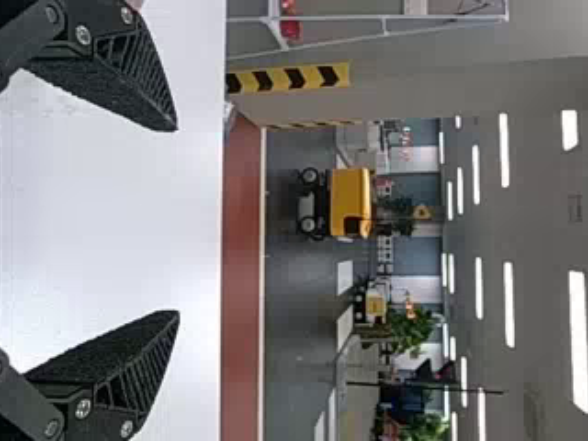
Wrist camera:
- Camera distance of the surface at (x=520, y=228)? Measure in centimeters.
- approximately 519 centimeters
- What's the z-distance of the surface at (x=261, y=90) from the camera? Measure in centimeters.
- approximately 232 centimeters
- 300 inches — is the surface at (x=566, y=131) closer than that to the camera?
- yes
